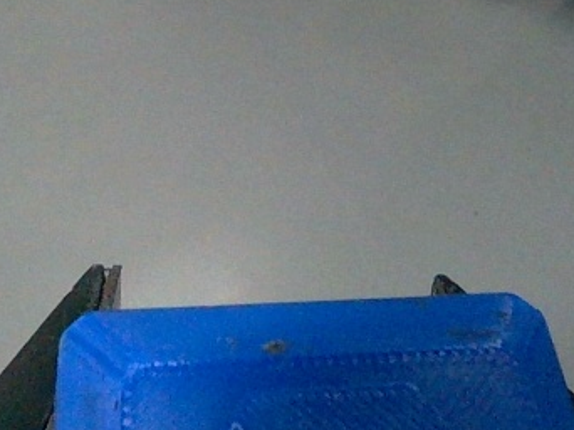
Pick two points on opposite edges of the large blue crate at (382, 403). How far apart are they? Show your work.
Physical span ~ 4.7 cm
Edge pixels: (56, 403), (569, 403)
Apparent span = 569 - 56 = 513 px
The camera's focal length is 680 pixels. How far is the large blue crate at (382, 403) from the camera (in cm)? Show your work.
Distance from the camera = focal length * physical span / apparent span = 680 * 4.7 / 513 = 6.2 cm
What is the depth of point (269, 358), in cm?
6.3
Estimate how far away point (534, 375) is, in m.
0.063
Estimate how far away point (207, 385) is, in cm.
6.2
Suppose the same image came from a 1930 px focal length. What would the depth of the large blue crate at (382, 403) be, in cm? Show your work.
Distance from the camera = focal length * physical span / apparent span = 1930 * 4.7 / 513 = 17.7 cm
